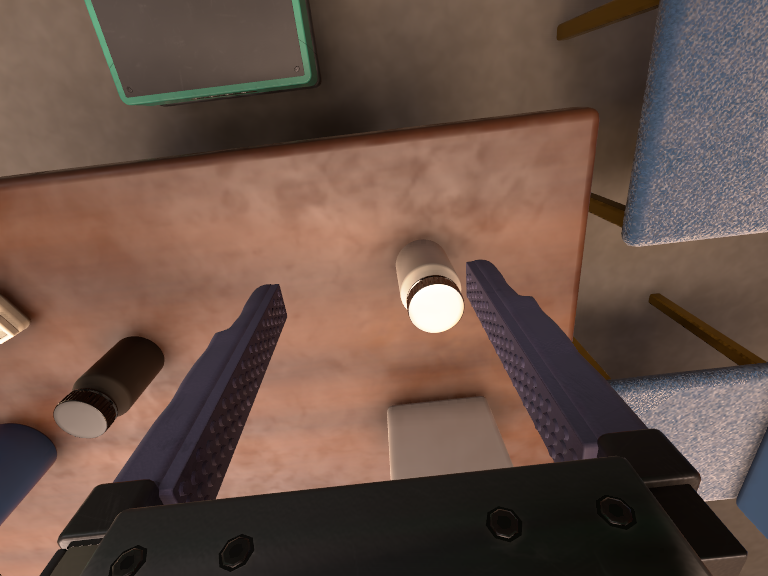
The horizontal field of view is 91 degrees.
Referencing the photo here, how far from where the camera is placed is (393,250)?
1.324 feet

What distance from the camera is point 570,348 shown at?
0.10 meters

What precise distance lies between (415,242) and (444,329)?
10.7 cm

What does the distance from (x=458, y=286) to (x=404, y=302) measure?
5.0 cm

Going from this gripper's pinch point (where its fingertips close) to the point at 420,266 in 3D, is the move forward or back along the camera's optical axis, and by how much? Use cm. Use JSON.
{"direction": "forward", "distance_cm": 16.5}

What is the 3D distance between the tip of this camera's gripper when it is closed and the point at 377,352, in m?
0.30

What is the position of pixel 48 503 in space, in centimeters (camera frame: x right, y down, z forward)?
(-49.0, 31.5, 55.3)

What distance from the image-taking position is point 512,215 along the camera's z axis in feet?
1.28

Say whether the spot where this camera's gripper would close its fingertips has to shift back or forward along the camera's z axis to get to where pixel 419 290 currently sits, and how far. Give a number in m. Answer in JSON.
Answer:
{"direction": "forward", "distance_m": 0.140}

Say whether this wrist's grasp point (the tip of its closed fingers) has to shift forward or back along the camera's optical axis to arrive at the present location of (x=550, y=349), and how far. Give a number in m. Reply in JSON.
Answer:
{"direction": "back", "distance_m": 0.067}

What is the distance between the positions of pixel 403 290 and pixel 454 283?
4.6 cm

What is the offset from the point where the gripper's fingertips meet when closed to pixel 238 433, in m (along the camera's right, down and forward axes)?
(-0.037, 0.041, -0.061)

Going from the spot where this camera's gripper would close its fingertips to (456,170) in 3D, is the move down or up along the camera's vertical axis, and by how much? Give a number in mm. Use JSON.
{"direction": "up", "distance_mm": 115}

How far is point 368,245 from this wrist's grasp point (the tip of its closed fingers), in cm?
23.7

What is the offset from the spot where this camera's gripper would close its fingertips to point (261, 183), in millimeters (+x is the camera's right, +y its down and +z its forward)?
(-115, -103, 201)

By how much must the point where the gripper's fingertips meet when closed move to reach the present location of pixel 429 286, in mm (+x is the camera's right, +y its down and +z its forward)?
(41, -2, 138)

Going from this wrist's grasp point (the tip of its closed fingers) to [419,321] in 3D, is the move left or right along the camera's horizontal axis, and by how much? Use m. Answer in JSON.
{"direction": "right", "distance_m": 0.034}

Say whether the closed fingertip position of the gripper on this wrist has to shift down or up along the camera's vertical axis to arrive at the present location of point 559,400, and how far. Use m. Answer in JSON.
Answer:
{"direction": "down", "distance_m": 0.025}

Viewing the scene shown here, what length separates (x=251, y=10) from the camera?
2.349ft

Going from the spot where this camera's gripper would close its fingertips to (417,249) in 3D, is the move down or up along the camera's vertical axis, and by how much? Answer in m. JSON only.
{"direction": "up", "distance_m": 0.038}
